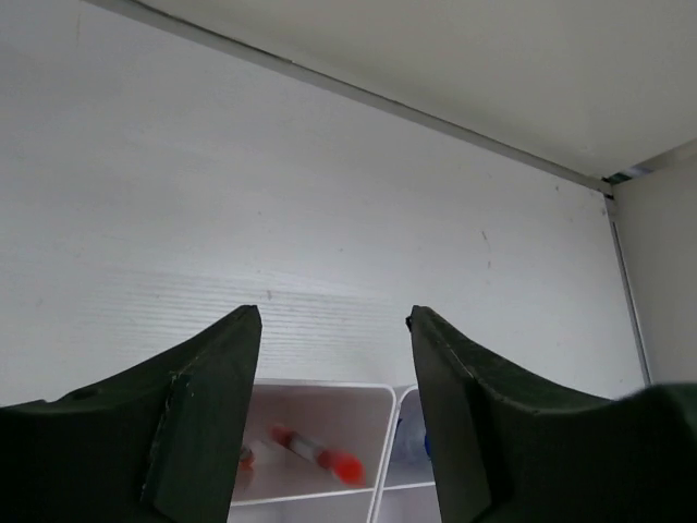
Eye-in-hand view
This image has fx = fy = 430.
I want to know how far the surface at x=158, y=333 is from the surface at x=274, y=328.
80 mm

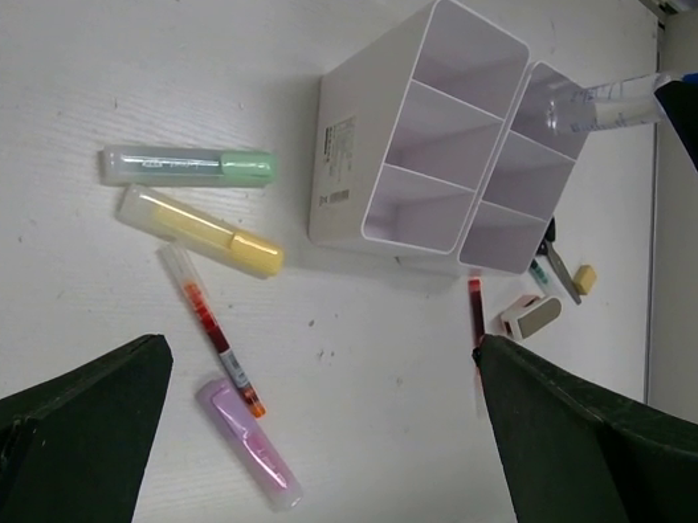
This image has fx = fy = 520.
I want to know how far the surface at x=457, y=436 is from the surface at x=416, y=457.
56 mm

